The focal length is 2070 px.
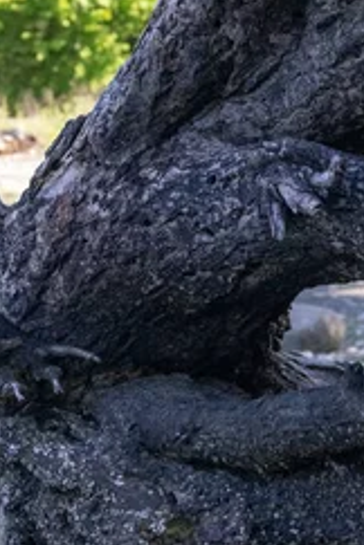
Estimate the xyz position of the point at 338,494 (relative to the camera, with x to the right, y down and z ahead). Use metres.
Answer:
(0.38, 0.54, 5.07)

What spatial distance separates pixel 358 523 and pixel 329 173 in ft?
2.80

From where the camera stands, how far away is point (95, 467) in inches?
213

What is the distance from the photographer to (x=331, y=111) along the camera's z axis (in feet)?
17.5

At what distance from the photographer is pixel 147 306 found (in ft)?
18.1

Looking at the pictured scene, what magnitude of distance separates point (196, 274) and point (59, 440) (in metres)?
0.58

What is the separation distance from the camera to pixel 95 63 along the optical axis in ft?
123

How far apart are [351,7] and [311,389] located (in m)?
1.02

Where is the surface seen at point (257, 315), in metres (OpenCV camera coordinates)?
(0.20, 0.12, 5.61)

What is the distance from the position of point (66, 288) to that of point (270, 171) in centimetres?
71

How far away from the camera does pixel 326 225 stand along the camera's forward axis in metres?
5.06

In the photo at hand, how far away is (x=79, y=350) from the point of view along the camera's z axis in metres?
5.48

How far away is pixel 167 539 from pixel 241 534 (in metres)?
0.21

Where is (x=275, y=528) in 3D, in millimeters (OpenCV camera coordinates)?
(230, 631, 5124)

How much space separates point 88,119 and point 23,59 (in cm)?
3304

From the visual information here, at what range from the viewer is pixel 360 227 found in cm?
498

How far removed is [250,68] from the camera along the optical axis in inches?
217

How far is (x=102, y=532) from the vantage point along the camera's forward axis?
5.35 m
